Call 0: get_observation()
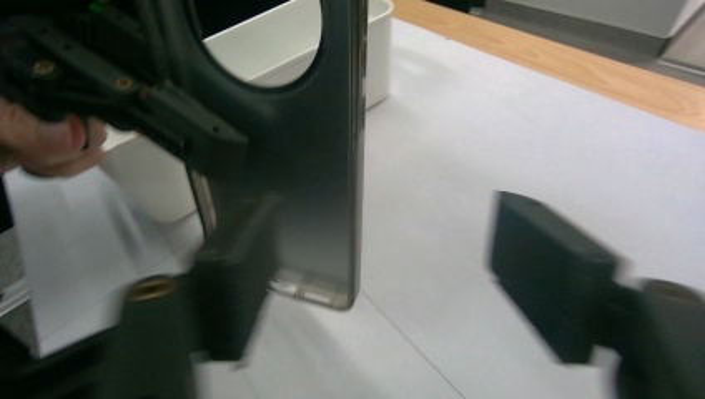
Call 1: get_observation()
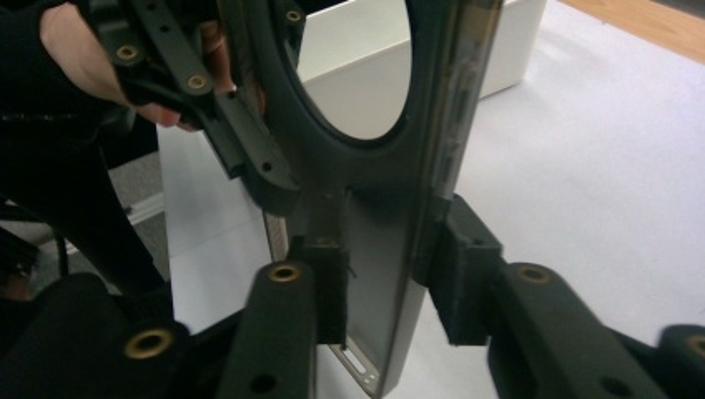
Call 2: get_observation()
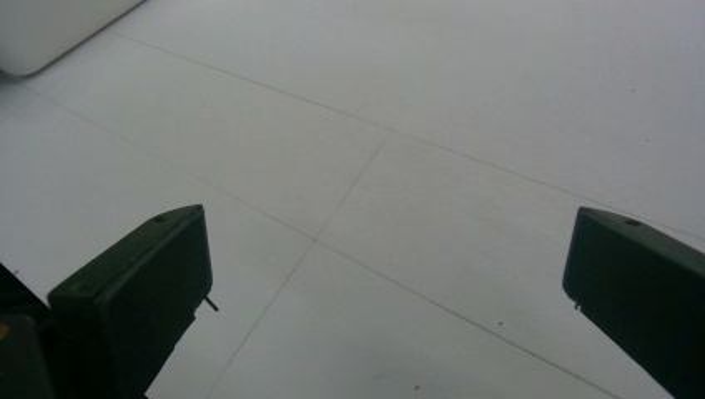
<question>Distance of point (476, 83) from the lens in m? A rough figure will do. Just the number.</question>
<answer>0.26</answer>
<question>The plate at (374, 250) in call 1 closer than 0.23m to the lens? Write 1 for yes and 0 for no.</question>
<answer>1</answer>
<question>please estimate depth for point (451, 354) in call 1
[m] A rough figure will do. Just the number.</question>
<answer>0.22</answer>
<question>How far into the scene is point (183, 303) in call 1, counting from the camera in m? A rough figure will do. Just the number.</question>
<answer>0.28</answer>
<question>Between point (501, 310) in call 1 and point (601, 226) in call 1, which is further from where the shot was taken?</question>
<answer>point (601, 226) in call 1</answer>
